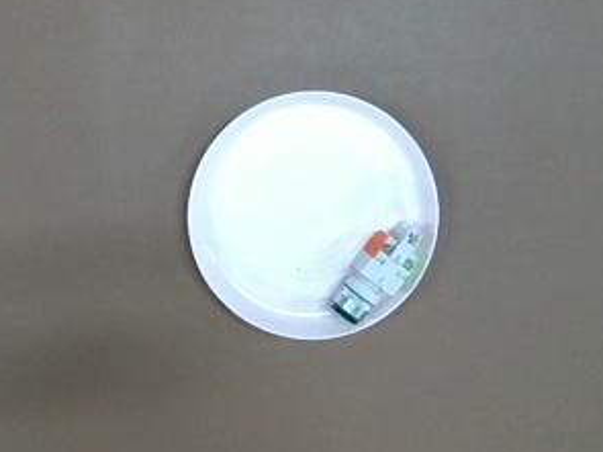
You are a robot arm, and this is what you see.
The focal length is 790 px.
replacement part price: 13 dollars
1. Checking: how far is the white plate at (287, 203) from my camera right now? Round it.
Around 60cm
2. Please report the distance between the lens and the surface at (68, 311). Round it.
Around 60cm
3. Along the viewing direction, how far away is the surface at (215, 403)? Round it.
Around 62cm
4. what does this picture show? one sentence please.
it's a view of a white plate holding a small white, orange and green component on a plain brownish-grey surface.
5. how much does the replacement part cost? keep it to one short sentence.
the replacement part costs 13 dollars.
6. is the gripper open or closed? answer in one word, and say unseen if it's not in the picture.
unseen
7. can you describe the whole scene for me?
a round white plate sits on a plain brownish-grey surface. near its lower right edge there's a small white part with orange and green bits and a metallic, green-rimmed end. nothing else is on the surface.
